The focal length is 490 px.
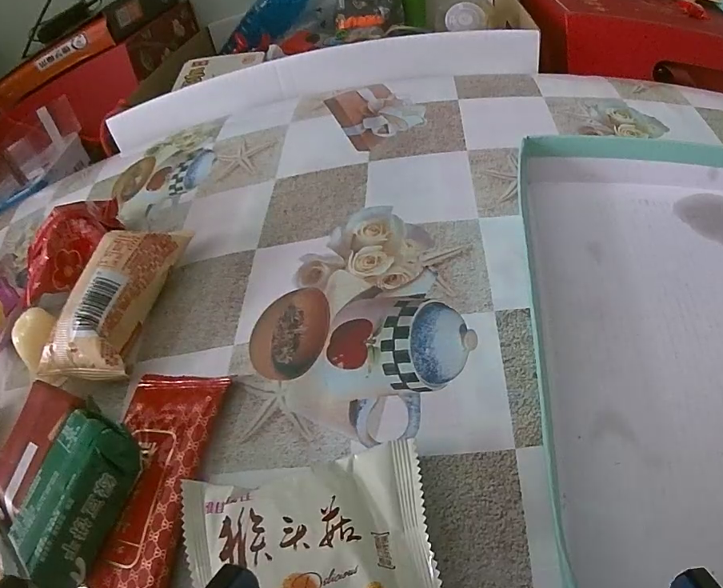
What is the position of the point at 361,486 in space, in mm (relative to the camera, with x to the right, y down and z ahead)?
(-1, 63, 154)

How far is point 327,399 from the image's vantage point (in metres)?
0.195

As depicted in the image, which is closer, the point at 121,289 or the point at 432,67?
the point at 121,289

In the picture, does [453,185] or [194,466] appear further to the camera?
[453,185]

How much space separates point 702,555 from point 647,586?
0.077 feet

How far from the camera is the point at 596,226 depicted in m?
0.228

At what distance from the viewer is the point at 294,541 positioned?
0.455ft

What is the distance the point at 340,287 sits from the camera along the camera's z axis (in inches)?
9.29

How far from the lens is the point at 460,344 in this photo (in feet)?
0.657

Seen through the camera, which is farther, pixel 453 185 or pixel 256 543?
pixel 453 185

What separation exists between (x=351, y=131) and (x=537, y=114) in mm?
126

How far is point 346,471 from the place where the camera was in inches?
6.25

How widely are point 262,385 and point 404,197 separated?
13.2cm

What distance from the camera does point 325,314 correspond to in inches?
8.92

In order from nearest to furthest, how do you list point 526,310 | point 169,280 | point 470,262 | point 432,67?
point 526,310 < point 470,262 < point 169,280 < point 432,67

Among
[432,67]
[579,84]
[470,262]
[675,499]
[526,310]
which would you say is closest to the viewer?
[675,499]

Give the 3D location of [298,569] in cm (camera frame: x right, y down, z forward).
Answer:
(-2.2, 8.1, 13.2)

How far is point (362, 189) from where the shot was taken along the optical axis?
289 mm

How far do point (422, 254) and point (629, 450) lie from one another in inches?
5.25

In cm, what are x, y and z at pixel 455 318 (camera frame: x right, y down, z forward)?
(4.0, 1.0, 21.0)

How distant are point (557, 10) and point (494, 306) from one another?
1.250ft

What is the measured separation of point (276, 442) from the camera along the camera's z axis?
186mm

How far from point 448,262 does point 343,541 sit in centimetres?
14.1
